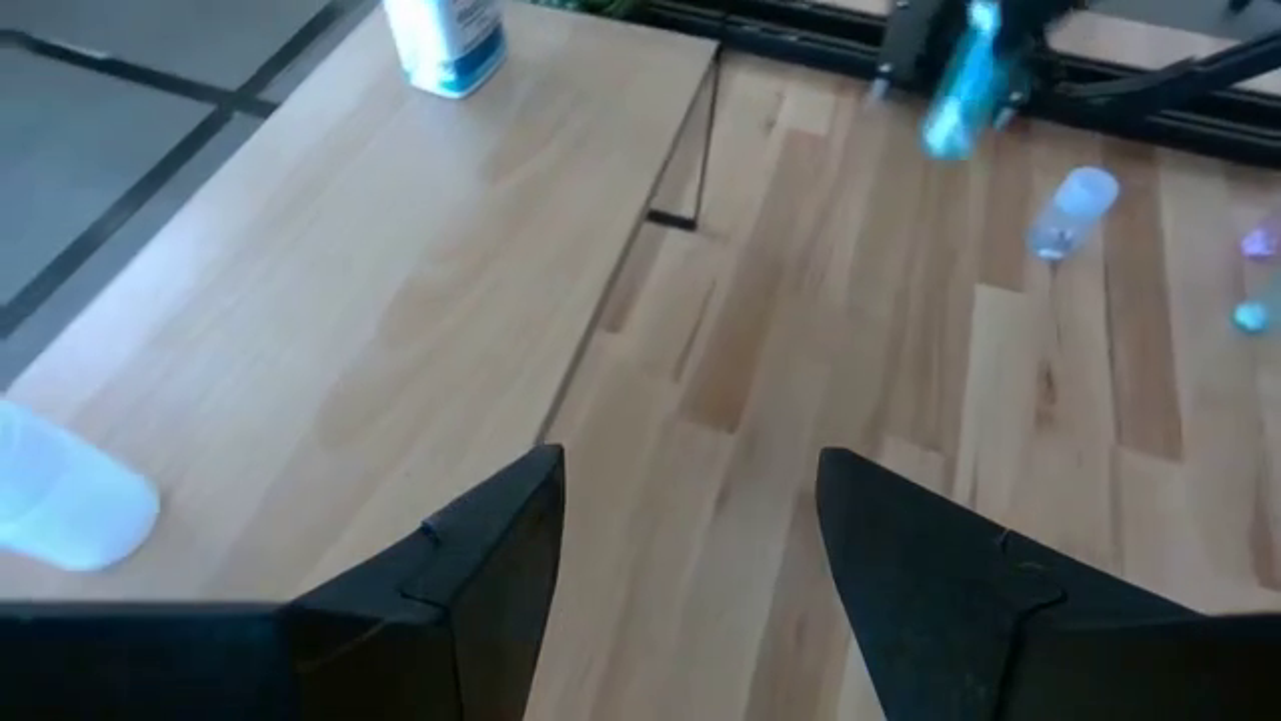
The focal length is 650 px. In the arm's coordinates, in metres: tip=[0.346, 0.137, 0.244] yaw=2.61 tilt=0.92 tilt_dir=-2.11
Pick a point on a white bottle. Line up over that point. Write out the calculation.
White bottle: pixel (77, 501)
Where the gripper would land: (665, 683)
Error right in the image: about -0.181 m
Error up in the image: about 0.027 m
Image right, in the arm's axes = (cos(yaw), sin(yaw)) = (cos(2.61), sin(2.61)) = (-0.862, 0.507)
Image up, in the arm's axes = (-sin(yaw), cos(yaw)) = (-0.507, -0.862)
Move = error right * image right + error up * image up = -0.181 * (-0.862, 0.507) + 0.027 * (-0.507, -0.862) = (0.142, -0.115) m
Goal = tip + move = (0.346, 0.137) + (0.142, -0.115) = (0.488, 0.022) m
Distance to move = sqrt(0.142^2 + (-0.115)^2) = 0.183 m
Lined up to begin with (within 0.02 m)? 0.183 >= 0.02, so no
